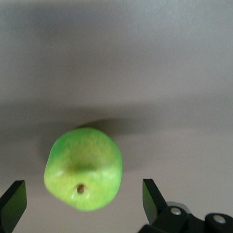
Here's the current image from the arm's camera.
| gripper move toward the apple located at (83, 169) | Left 0.2 centimetres, up 0.5 centimetres, forward 1.6 centimetres |
